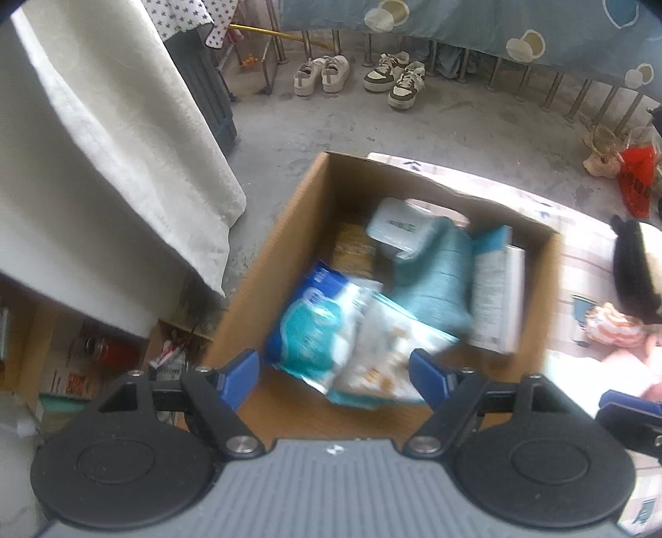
Input: Compute the norm of the vector from the point at (356, 401) to the pale wipes pack at (397, 228). Measure in m. Round it. Just the number.
Output: 0.19
Input: Can you see a folded teal towel? Answer yes or no.
Output: yes
Input: How far is the blue-and-white soft packet at (310, 327) from where the picture was taken? Measure in m. Round it. Just the number.
Output: 0.32
